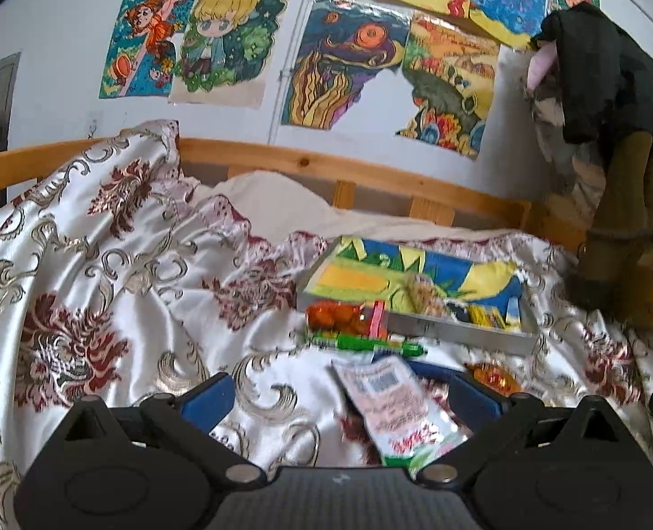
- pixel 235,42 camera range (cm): 69.9
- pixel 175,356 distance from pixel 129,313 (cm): 8.9
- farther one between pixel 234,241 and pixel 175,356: pixel 234,241
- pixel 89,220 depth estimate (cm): 38.1
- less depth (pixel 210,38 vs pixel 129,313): pixel 129,313
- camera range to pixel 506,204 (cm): 79.8
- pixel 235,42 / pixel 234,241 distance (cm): 54.8
